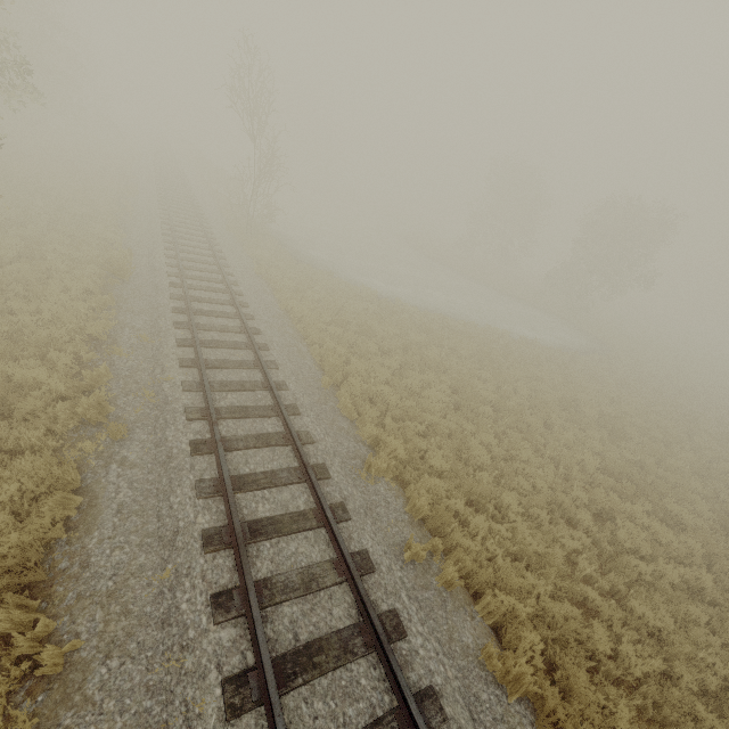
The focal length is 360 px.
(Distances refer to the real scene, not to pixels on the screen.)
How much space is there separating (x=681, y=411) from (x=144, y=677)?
2533 centimetres

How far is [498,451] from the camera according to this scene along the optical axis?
35.7 ft

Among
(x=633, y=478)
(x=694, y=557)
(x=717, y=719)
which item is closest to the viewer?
(x=717, y=719)

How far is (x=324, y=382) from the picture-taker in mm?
10430

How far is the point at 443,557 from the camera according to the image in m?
7.10

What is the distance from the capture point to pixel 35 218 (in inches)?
582

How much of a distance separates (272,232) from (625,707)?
28.6 meters

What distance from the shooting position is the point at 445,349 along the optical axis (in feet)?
56.6

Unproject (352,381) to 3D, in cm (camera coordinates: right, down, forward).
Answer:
(-36, 50, 1106)

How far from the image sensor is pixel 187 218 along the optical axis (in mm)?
20344

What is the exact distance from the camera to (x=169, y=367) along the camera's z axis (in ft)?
28.9

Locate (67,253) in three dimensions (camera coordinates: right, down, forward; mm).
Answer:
(-10138, -3794, 12453)

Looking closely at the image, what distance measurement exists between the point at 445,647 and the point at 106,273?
14454 mm

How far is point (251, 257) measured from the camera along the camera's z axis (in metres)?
19.5

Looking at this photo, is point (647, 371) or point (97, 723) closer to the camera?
point (97, 723)

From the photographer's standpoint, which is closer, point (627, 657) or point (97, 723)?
point (97, 723)

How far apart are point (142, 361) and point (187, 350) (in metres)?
1.08

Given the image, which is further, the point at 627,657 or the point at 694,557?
the point at 694,557

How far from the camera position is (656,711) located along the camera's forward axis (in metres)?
5.59

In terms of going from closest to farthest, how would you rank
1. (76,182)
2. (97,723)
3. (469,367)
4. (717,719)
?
1. (97,723)
2. (717,719)
3. (469,367)
4. (76,182)
